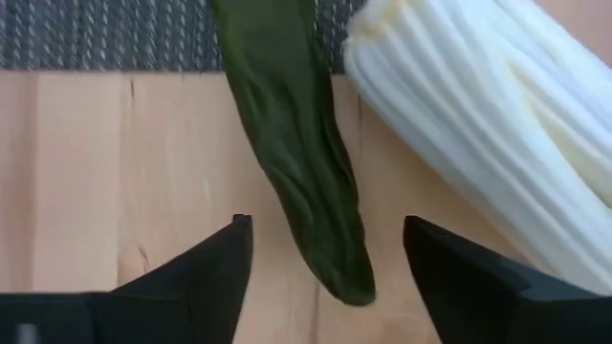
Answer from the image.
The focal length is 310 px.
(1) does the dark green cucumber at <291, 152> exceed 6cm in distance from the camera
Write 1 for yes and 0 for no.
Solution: 1
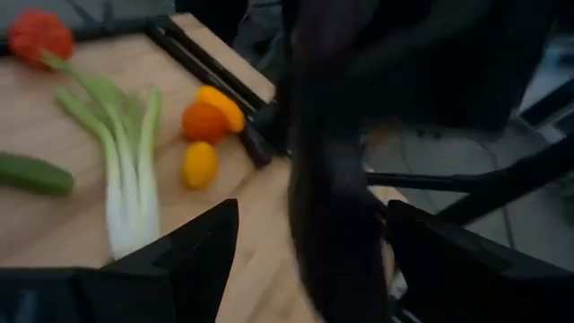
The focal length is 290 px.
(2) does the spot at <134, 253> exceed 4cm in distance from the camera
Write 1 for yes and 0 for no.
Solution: 1
